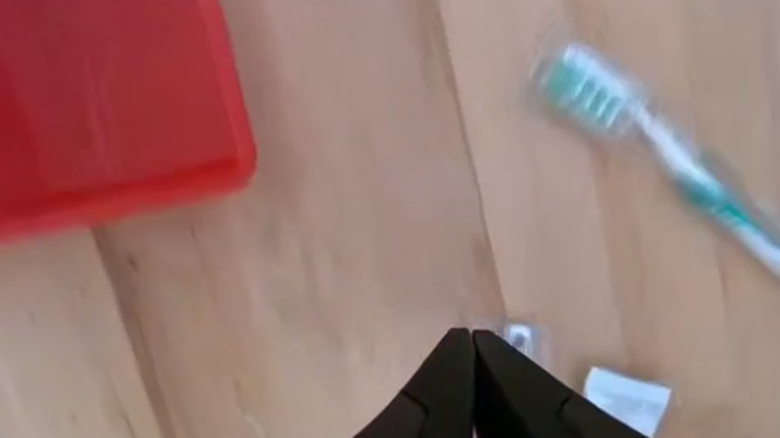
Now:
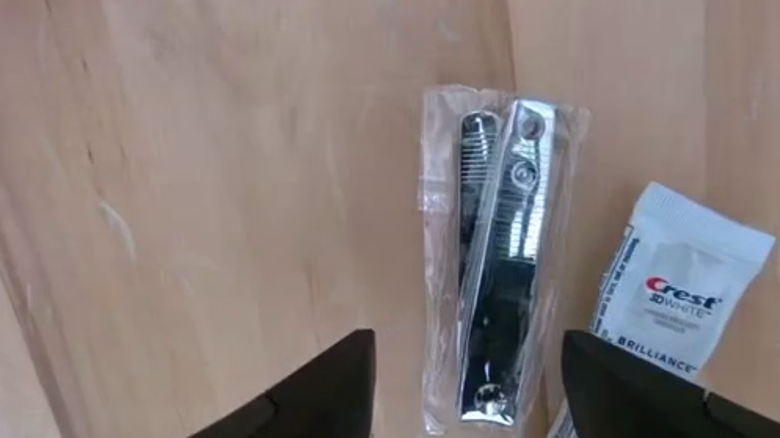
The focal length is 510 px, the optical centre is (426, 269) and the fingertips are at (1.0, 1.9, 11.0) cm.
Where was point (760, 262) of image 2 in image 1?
[665, 401]
